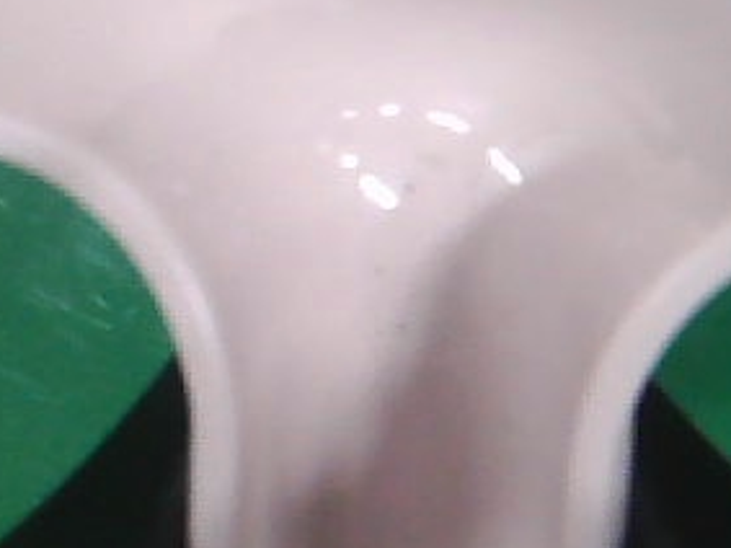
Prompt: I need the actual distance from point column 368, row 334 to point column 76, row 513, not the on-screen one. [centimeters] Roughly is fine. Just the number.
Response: 3

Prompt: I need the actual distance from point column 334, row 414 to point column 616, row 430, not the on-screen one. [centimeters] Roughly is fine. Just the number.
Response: 2

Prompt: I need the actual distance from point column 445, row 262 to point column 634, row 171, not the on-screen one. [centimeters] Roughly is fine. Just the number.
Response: 2

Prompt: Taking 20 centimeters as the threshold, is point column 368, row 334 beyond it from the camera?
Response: No.

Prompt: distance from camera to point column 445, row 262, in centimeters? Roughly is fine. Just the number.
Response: 11

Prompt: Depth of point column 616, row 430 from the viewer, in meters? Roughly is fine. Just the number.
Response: 0.09

